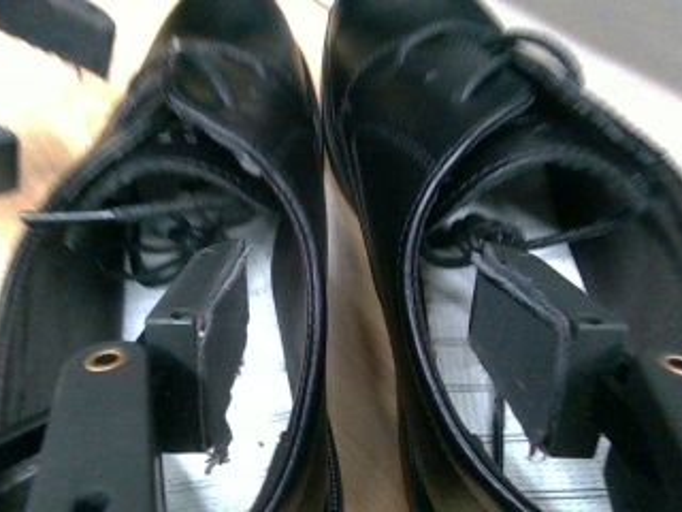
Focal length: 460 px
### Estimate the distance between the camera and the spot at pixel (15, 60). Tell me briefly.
I'd say 0.281 meters.

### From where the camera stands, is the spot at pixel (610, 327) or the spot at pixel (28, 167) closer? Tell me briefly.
The spot at pixel (610, 327) is the nearer one.

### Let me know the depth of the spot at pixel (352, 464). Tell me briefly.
The spot at pixel (352, 464) sits about 0.173 meters away.

